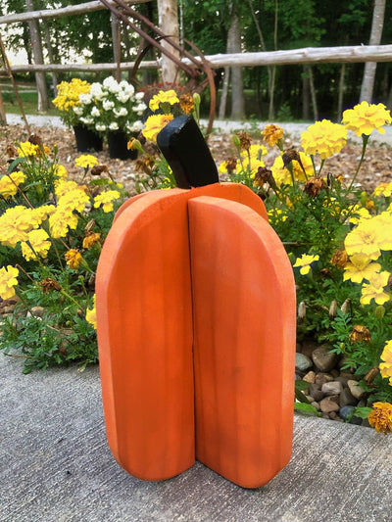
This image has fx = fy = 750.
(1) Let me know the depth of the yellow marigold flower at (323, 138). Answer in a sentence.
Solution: As far as I can tell, the yellow marigold flower at (323, 138) is 86.4 cm from the camera.
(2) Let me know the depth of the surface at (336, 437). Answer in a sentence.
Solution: As far as I can tell, the surface at (336, 437) is 77.5 cm from the camera.
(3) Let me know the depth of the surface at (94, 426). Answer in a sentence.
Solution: As far as I can tell, the surface at (94, 426) is 79.1 cm from the camera.
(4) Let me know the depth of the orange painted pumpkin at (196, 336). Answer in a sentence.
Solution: As far as I can tell, the orange painted pumpkin at (196, 336) is 72.7 cm from the camera.
